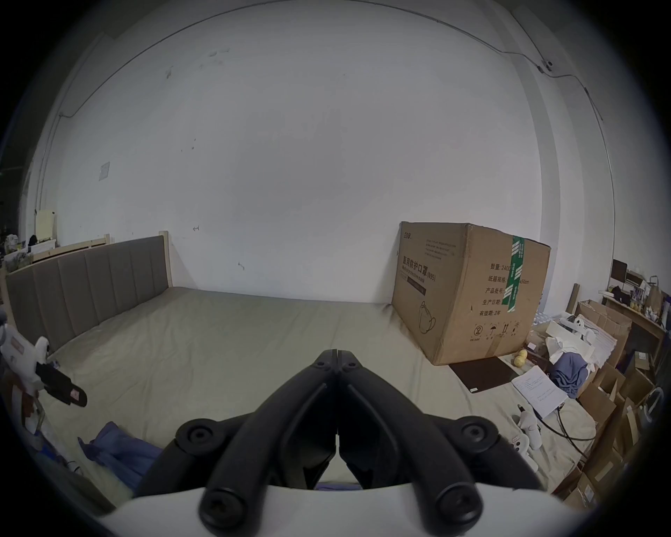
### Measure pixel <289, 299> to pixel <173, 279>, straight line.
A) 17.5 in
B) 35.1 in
B

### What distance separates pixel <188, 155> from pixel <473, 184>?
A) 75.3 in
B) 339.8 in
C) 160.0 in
A

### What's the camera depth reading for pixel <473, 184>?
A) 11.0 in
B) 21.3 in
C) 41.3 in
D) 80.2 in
C

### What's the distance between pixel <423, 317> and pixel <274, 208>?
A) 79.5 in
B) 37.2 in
B

